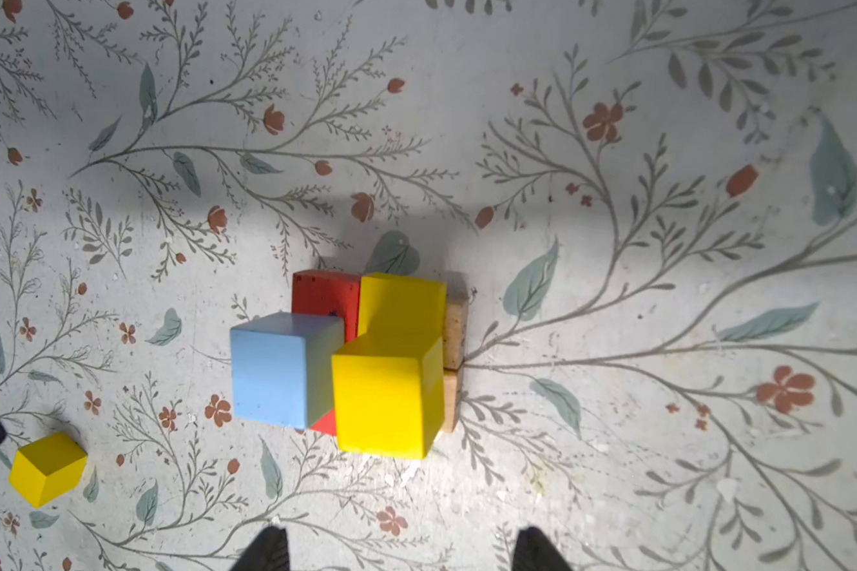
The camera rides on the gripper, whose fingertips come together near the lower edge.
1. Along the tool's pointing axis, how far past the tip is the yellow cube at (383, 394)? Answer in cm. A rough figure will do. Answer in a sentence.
Projected onto the approach axis, the distance from the fingertips to the yellow cube at (383, 394) comes to 4 centimetres.
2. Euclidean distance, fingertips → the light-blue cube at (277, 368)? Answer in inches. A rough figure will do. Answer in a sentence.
The light-blue cube at (277, 368) is located 3 inches from the end effector's fingertips.
